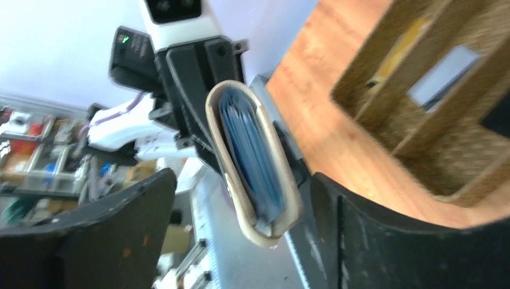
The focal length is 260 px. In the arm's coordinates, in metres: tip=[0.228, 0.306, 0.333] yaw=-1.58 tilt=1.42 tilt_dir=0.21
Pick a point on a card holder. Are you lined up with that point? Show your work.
Card holder: pixel (250, 155)
Where the gripper would land if lowered vertically: (461, 217)
Gap right in the picture ≈ 0.016 m, after correcting for the viewing angle (in raw pixels, the point is left of the landing spot)
Gap up in the picture ≈ 0.005 m
Picture right, in the arm's axes = (cos(yaw), sin(yaw)) = (cos(-1.58), sin(-1.58)) = (-0.009, -1.000)
Picture up, in the arm's axes = (-sin(yaw), cos(yaw)) = (1.000, -0.009)
Move = gap right * picture right + gap up * picture up = 0.016 * (-0.009, -1.000) + 0.005 * (1.000, -0.009) = (0.005, -0.016) m
Target = tip + move = (0.228, 0.306) + (0.005, -0.016) = (0.233, 0.290) m
Distance to move = sqrt(0.005^2 + (-0.016)^2) = 0.017 m
Lined up (within 0.02 m)? 0.017 < 0.02, so yes
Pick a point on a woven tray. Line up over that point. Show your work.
Woven tray: pixel (452, 153)
Where the gripper would land if lowered vertically: (461, 217)
Gap right in the picture ≈ 0.013 m, after correcting for the viewing angle (in raw pixels, the point is left of the landing spot)
Gap up in the picture ≈ 0.078 m
Picture right, in the arm's axes = (cos(yaw), sin(yaw)) = (cos(-1.58), sin(-1.58)) = (-0.009, -1.000)
Picture up, in the arm's axes = (-sin(yaw), cos(yaw)) = (1.000, -0.009)
Move = gap right * picture right + gap up * picture up = 0.013 * (-0.009, -1.000) + 0.078 * (1.000, -0.009) = (0.078, -0.014) m
Target = tip + move = (0.228, 0.306) + (0.078, -0.014) = (0.306, 0.292) m
Distance to move = sqrt(0.078^2 + (-0.014)^2) = 0.079 m
Lined up to begin with (within 0.02 m)? 0.079 >= 0.02, so no
